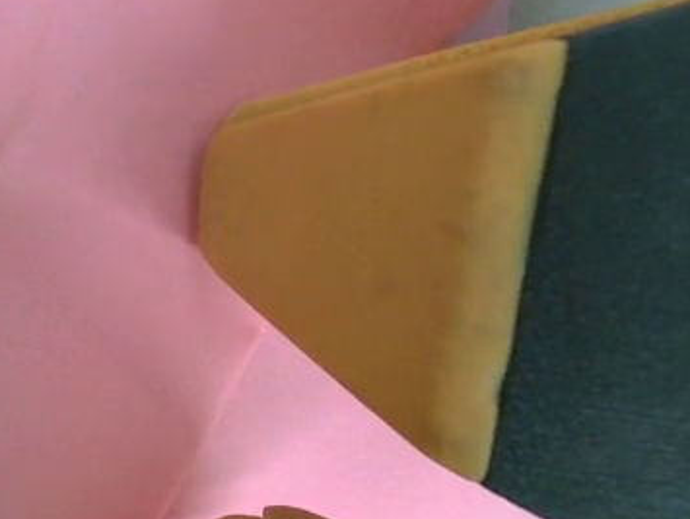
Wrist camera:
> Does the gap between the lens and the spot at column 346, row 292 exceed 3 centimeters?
Yes.
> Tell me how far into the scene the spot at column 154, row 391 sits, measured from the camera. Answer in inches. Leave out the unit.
3.6
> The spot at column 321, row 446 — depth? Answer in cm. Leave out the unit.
12.1
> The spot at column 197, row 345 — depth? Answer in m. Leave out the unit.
0.094
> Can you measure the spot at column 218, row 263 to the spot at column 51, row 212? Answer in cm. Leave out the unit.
1.8
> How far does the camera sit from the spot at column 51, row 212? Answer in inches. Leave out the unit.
2.9
